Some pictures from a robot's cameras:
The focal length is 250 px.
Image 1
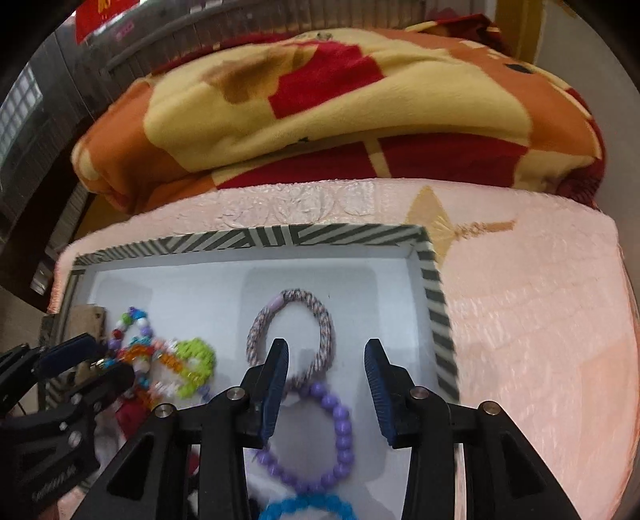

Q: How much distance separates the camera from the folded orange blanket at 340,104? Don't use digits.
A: fourteen centimetres
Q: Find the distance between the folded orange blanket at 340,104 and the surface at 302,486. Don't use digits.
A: twenty-four centimetres
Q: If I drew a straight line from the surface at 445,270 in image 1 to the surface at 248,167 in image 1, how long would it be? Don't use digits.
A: seventeen centimetres
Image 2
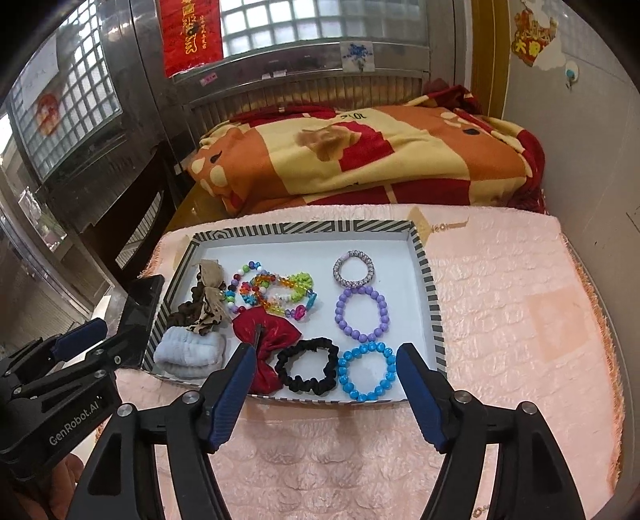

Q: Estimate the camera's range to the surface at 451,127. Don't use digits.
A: thirty-three centimetres
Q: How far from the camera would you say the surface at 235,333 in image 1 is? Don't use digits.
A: fifteen centimetres
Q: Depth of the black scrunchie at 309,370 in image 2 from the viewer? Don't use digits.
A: twenty-four centimetres
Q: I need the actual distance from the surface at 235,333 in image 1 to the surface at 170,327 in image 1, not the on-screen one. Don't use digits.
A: six centimetres
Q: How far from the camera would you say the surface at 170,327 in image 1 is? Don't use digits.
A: sixteen centimetres
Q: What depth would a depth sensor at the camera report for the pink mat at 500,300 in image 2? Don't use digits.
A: twenty-six centimetres
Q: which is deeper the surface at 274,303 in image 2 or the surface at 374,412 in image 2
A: the surface at 274,303 in image 2
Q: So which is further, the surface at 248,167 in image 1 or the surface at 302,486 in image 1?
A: the surface at 248,167 in image 1
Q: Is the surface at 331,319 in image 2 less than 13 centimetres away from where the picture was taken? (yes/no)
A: no
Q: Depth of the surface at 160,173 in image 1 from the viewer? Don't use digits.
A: seventeen centimetres
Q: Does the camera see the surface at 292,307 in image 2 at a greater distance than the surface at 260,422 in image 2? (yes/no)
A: yes
